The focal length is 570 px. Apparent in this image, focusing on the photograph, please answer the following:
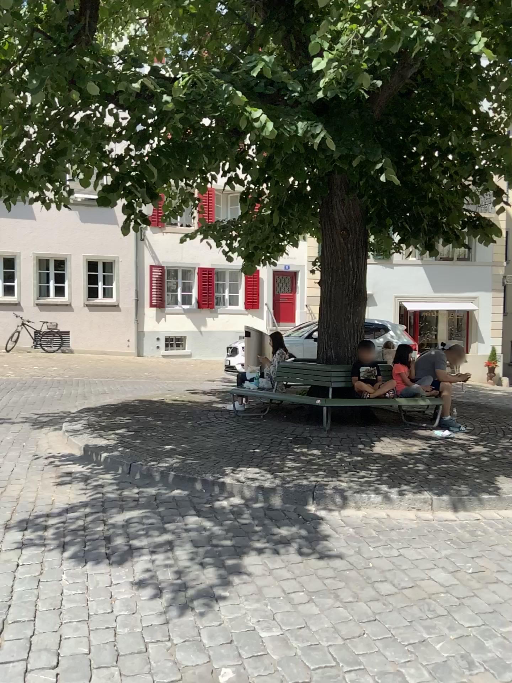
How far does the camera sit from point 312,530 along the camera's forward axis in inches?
145

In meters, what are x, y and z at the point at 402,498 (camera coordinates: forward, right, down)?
(4.23, 1.08, 1.18)

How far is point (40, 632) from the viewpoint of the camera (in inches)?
99.3

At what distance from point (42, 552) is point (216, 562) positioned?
1033mm

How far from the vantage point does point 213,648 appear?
243 cm

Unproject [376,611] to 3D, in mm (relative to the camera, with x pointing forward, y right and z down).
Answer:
(2744, 573, 1308)

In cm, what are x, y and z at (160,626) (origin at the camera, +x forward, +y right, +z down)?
(257, -44, 130)

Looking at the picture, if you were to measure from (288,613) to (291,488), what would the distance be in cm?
178

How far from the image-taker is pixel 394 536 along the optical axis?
11.8 feet

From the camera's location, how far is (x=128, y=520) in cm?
382

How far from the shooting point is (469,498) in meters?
4.15

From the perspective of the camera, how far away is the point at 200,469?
16.1ft

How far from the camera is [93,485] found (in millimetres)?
4520

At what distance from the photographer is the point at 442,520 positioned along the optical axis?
3.82 meters
